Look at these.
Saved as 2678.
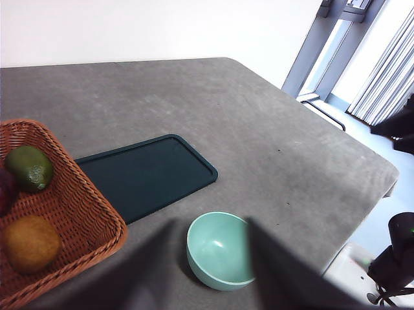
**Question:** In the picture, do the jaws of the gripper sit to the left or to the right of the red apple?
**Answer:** right

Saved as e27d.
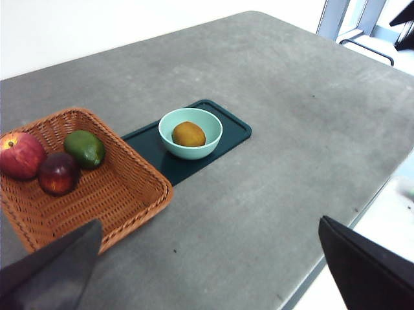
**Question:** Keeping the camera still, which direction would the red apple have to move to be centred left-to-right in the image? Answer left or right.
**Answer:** right

